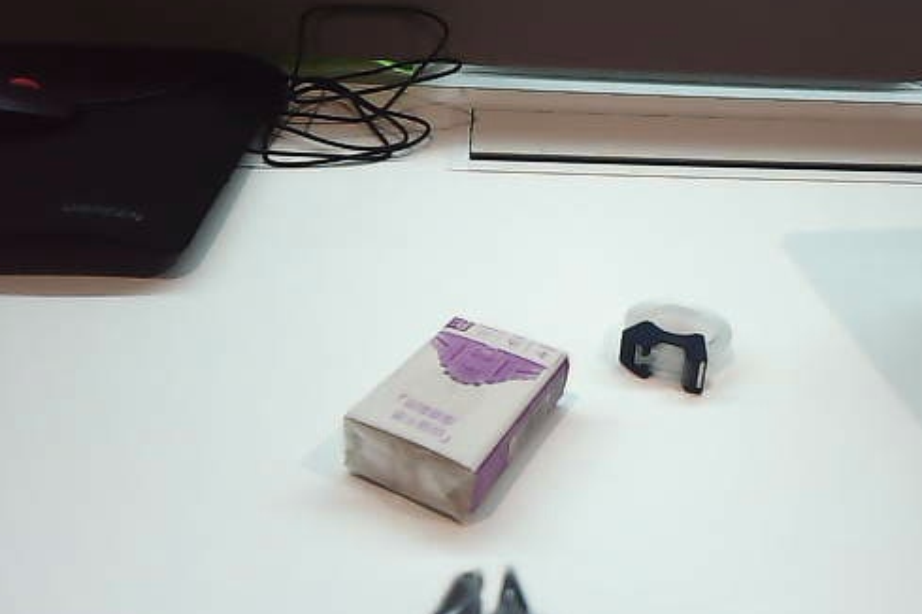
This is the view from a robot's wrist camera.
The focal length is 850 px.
Input: whats closer to the camera the dark laptop at column 85, row 151 or the purple-and-white box at column 459, row 415
Output: the purple-and-white box
Input: Do you know how wide the purple-and-white box at column 459, row 415 is? Roughly is fine.
Output: approx. 58 mm
